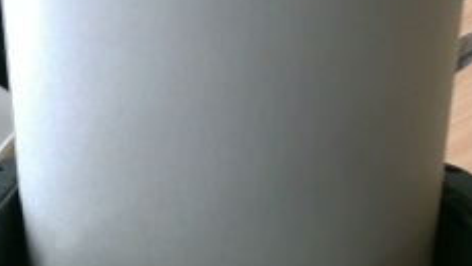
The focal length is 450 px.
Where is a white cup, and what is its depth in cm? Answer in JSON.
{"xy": [231, 29], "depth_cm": 5.3}
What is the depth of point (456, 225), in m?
0.07
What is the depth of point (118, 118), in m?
0.06
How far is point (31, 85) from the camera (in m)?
0.07
